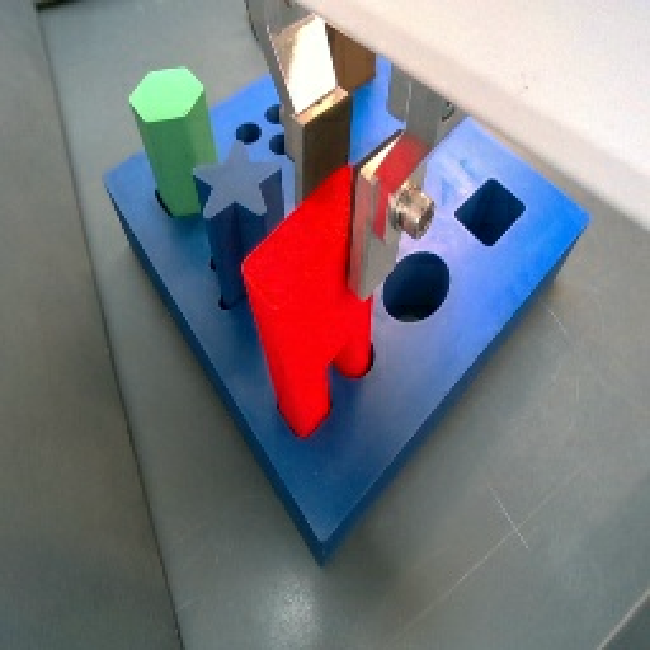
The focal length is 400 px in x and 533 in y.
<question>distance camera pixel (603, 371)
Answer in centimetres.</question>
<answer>Depth: 26 cm.</answer>
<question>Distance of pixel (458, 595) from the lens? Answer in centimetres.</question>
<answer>The camera is 21 cm from pixel (458, 595).</answer>
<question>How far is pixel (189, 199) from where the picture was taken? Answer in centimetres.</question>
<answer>25 cm, roughly.</answer>
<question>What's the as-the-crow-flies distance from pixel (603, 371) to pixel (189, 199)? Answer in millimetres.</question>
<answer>My estimate is 282 mm.</answer>
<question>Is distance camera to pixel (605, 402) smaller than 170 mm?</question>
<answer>no</answer>
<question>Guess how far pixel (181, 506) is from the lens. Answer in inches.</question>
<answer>9 in or so.</answer>
